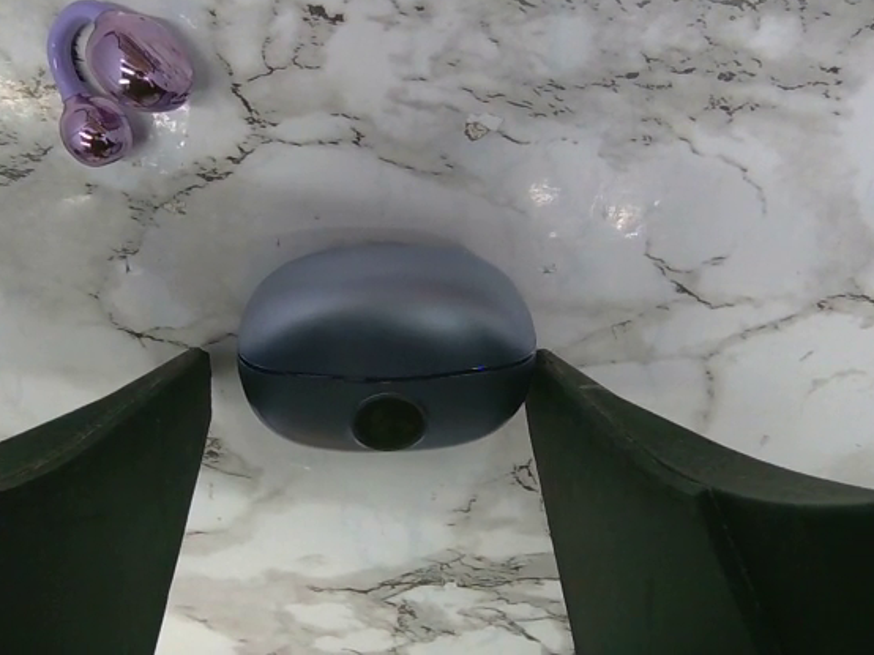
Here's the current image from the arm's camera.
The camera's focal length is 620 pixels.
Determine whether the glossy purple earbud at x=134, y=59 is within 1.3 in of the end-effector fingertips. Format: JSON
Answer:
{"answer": false}
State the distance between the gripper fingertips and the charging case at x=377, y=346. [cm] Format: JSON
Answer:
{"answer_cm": 3.1}
